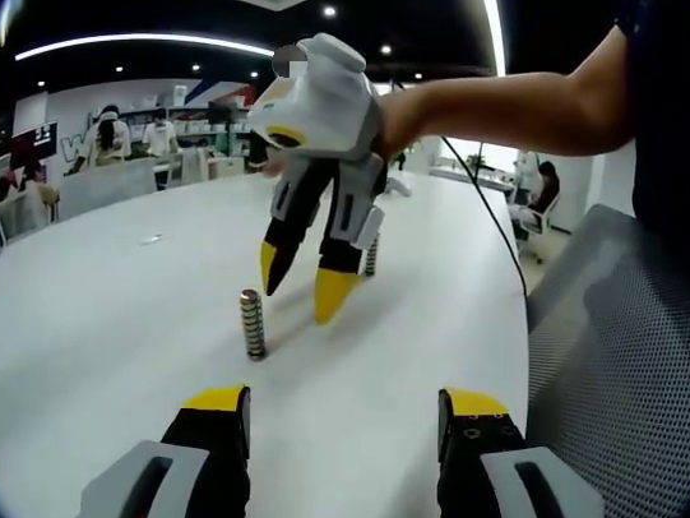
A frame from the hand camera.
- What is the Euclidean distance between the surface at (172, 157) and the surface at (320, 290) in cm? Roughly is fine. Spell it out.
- two hundred eighty-eight centimetres
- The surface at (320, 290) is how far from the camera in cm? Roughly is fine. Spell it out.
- twenty centimetres
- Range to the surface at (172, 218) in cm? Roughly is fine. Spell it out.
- fifty-three centimetres
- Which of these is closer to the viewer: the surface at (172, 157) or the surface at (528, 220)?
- the surface at (172, 157)
